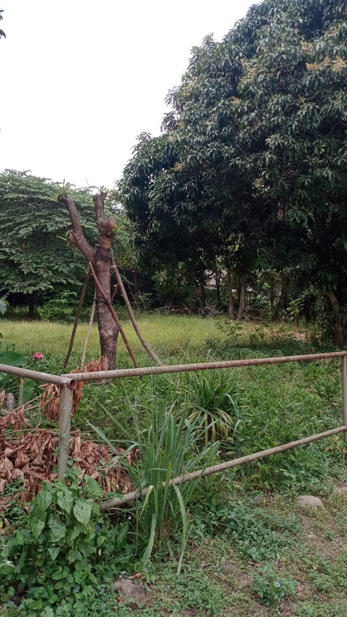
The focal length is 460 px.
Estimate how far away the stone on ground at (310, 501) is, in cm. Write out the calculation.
Endpoints: (297, 501), (322, 501)
Physical span ≈ 14.8 cm
Span in pixels = 322 − 297 = 25 px
Distance = focal length × physical span ÷ span in pixels = 460 × 14.8 ÷ 25 = 272.3 cm
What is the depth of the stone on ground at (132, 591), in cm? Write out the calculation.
Endpoints: (113, 589), (147, 594)
Physical span ≈ 13.5 cm
Span in pixels = √((147 − 113)² + (594 − 589)²) = 34 px
Distance = focal length × physical span ÷ span in pixels = 460 × 13.5 ÷ 34 = 182.6 cm
